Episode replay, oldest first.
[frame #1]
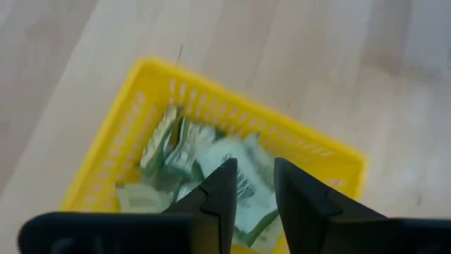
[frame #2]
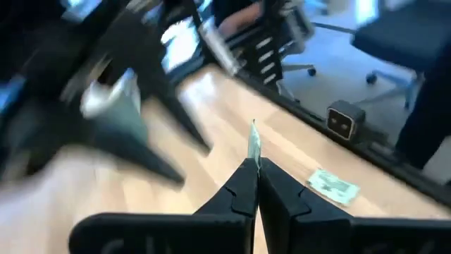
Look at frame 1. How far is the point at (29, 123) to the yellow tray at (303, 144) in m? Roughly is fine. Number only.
0.19

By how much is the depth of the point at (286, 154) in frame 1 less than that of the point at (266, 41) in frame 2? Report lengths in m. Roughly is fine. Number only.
0.54

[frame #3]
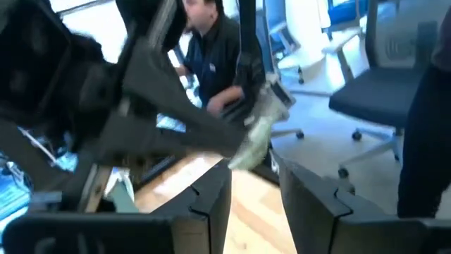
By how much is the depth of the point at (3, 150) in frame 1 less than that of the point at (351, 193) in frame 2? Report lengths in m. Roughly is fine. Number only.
0.15

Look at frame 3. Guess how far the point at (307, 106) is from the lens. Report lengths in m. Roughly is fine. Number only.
2.36

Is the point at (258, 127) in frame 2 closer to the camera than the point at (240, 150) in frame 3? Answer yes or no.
no

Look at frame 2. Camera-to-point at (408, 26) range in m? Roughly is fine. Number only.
1.08

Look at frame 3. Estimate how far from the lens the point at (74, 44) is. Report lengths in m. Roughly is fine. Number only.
0.12

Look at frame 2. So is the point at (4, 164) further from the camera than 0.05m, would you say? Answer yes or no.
yes

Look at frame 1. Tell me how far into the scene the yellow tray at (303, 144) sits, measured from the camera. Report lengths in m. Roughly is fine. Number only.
0.15

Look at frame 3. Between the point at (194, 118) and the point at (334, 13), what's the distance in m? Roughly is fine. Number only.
3.78

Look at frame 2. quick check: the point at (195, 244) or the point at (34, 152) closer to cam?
point at (195, 244)

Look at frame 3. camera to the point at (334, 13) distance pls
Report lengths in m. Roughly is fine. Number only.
3.18

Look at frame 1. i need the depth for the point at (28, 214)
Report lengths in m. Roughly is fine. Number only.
0.15

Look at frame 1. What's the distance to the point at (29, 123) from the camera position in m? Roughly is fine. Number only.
0.16

